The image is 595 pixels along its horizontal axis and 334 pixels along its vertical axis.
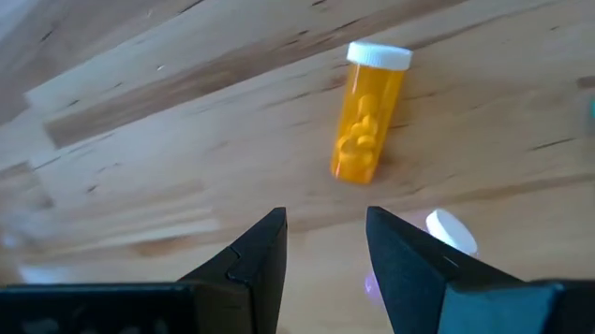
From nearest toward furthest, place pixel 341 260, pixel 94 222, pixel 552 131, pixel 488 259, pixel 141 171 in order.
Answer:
pixel 552 131
pixel 488 259
pixel 341 260
pixel 141 171
pixel 94 222

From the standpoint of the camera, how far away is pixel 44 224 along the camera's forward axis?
0.900 ft

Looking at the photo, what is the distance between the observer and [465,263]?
0.213ft

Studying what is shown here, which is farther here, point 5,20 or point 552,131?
point 5,20

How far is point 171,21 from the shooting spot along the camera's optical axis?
6.55 inches

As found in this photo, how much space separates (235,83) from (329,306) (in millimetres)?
159

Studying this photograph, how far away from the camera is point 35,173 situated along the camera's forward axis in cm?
25.1

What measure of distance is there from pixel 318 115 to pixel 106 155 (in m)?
0.160

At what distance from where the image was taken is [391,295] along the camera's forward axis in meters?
0.085

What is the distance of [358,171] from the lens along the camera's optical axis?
15.3 centimetres

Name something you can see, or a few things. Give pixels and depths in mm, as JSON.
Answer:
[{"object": "orange pill bottle", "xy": [365, 124], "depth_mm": 141}]

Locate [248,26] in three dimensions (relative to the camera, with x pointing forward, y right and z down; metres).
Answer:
(0.155, -0.025, -0.072)

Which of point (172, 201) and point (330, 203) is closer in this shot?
point (330, 203)

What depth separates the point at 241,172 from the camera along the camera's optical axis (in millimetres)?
190

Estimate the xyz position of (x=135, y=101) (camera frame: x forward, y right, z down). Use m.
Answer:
(0.194, -0.103, -0.042)

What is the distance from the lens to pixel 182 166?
202 mm

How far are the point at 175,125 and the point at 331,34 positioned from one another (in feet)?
0.362

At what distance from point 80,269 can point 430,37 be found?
34.1cm
